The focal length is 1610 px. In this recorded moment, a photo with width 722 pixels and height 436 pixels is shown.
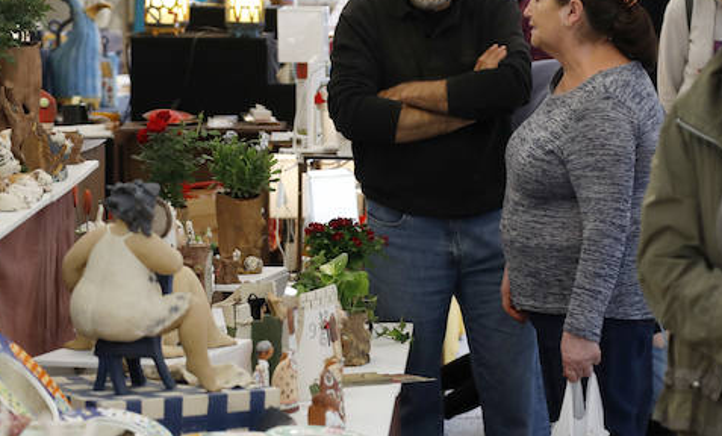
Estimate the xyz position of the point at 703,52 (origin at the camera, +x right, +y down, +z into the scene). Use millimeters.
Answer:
(880, -427, 4098)

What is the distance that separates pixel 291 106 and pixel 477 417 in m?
2.04

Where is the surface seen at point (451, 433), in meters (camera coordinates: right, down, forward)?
(0.30, 0.71, 5.32)

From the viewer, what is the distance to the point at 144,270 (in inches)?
114

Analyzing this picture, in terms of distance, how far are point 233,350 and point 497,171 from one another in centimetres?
89

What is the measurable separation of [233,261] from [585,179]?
46.2 inches

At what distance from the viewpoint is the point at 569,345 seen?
3249mm

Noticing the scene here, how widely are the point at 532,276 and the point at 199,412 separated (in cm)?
87

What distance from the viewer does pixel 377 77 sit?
378 centimetres

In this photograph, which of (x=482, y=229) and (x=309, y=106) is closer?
(x=482, y=229)

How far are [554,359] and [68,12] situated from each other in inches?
163

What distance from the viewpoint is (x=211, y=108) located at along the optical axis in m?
6.97

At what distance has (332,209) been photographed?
4467 mm

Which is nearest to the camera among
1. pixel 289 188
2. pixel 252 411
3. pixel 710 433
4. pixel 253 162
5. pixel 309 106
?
pixel 710 433

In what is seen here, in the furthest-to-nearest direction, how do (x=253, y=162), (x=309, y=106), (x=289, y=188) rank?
(x=309, y=106)
(x=289, y=188)
(x=253, y=162)

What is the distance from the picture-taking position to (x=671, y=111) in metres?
2.38

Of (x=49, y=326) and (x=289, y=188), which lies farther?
(x=289, y=188)

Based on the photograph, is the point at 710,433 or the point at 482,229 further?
the point at 482,229

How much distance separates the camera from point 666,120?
2.39 m

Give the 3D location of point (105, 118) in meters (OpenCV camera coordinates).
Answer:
(-1.09, -0.42, 6.93)

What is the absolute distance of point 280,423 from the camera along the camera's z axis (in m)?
2.87

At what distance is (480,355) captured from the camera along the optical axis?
3.82m

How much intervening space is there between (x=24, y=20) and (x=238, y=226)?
823mm
